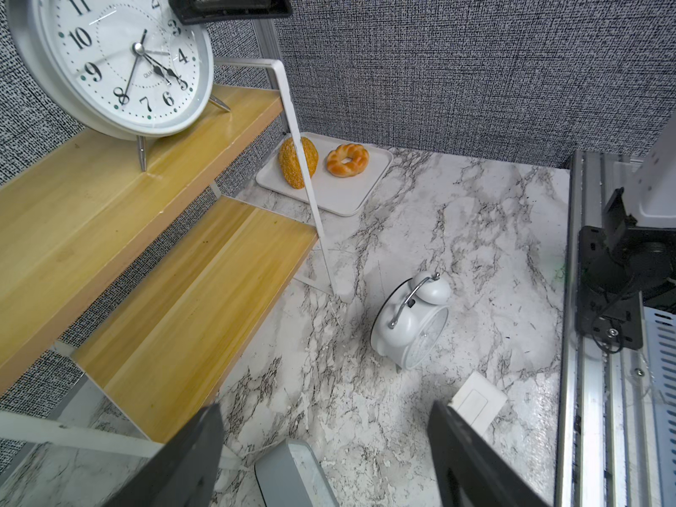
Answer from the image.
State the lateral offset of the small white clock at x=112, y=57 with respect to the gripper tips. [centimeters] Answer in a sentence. The sideways correction needed to align the end effector with the small white clock at x=112, y=57 is 13.7 centimeters to the left.
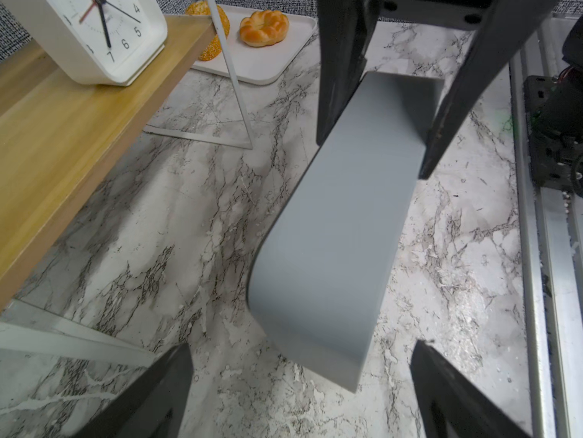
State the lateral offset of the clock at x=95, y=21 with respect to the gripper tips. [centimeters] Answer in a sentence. The sideways correction needed to align the end effector with the clock at x=95, y=21 is 14.3 centimeters to the left.
